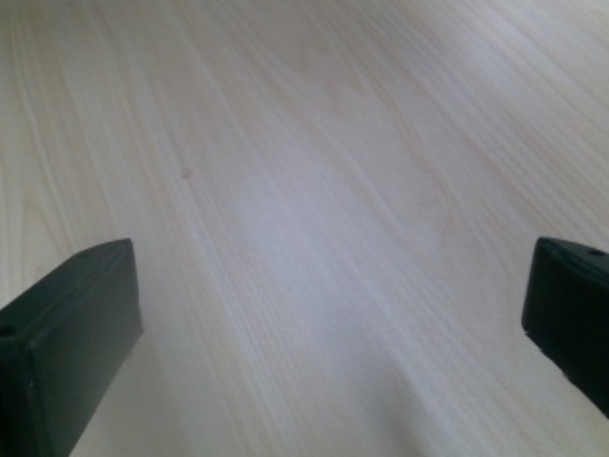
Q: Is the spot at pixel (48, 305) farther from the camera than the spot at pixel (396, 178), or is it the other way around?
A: The spot at pixel (396, 178).
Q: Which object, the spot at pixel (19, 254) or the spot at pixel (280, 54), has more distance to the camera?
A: The spot at pixel (280, 54).
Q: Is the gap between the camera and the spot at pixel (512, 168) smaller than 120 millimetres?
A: No.
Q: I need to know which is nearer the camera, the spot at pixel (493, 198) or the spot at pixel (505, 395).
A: The spot at pixel (505, 395).
